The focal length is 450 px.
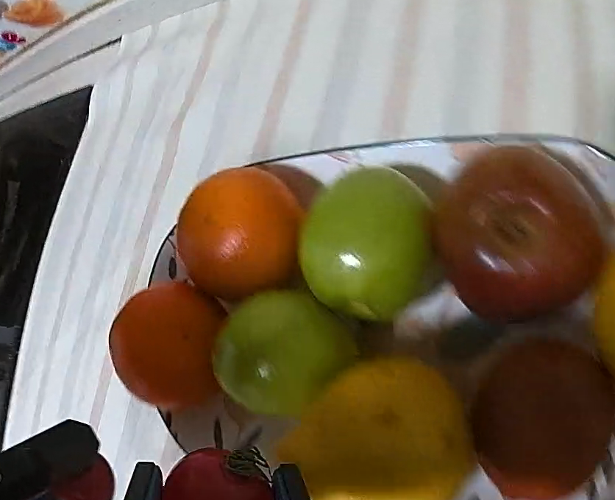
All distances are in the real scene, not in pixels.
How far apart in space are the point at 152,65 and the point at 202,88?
0.081m

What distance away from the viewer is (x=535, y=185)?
13.0 cm

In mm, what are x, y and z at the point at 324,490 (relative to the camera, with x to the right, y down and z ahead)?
(7, 71, 124)

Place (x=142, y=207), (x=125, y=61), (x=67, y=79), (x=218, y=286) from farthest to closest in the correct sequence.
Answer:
(x=67, y=79)
(x=125, y=61)
(x=142, y=207)
(x=218, y=286)

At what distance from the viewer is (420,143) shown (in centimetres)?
19.6

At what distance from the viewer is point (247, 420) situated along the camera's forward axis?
0.215m

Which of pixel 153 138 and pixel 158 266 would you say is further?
pixel 153 138

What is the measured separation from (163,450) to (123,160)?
22.7 centimetres

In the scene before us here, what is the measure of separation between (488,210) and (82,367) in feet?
0.987

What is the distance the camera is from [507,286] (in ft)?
0.439

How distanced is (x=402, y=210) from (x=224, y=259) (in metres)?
0.079

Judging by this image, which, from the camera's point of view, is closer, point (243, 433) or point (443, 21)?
point (243, 433)

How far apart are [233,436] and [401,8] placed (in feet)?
0.879

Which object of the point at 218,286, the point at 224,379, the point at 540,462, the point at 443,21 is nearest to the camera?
the point at 540,462

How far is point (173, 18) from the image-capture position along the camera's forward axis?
1.207 feet

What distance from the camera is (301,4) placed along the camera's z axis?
0.294m

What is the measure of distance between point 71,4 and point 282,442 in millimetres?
454

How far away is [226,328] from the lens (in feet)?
0.601

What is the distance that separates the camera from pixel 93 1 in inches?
14.50

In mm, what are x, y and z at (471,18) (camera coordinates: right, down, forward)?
(99, -138, 229)

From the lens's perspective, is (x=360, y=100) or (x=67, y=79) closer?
(x=360, y=100)

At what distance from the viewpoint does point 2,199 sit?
1.327 ft

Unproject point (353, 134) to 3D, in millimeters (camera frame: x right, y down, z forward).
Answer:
(27, -64, 245)
